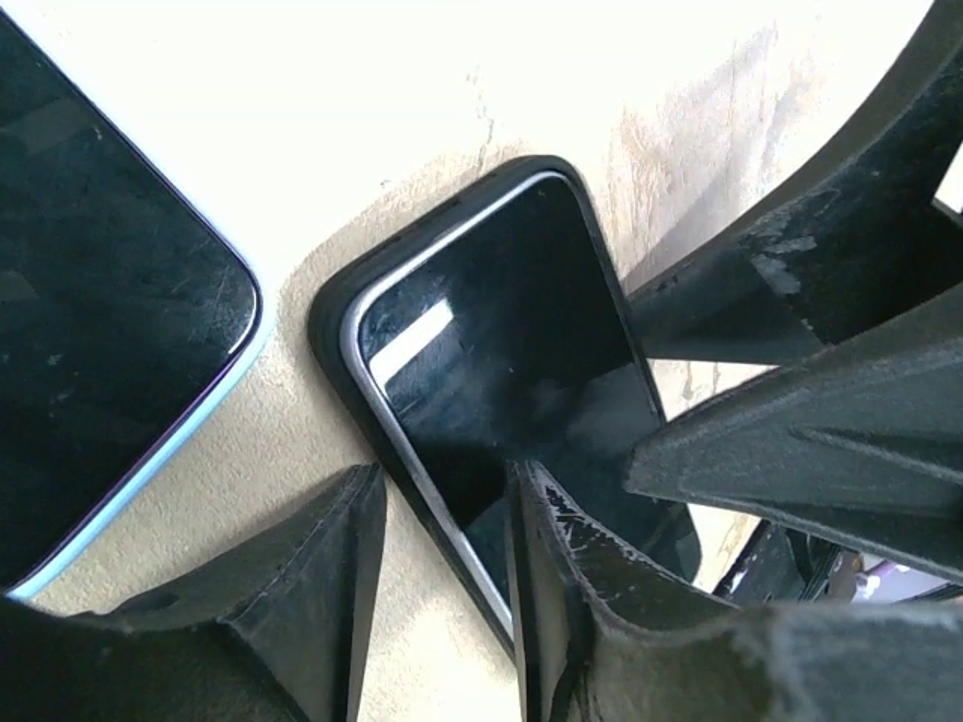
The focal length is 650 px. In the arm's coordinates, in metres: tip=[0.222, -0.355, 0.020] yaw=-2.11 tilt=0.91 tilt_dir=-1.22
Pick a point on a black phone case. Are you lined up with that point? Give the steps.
Black phone case: pixel (410, 241)
Spot straight below the gripper: (445, 476)
Error right in the picture ≈ -0.009 m
Error up in the picture ≈ 0.053 m
Picture right, in the arm's axes = (cos(yaw), sin(yaw)) = (cos(-2.11), sin(-2.11)) = (-0.513, -0.858)
Picture up, in the arm's axes = (-sin(yaw), cos(yaw)) = (0.858, -0.513)
Move = error right × picture right + error up × picture up = -0.009 × (-0.513, -0.858) + 0.053 × (0.858, -0.513) = (0.050, -0.019) m
Target = tip + move = (0.222, -0.355) + (0.050, -0.019) = (0.272, -0.374) m
Length of the move = √(0.050² + (-0.019)²) = 0.053 m
Lined up (within 0.02 m)? 0.053 ≥ 0.02, so no
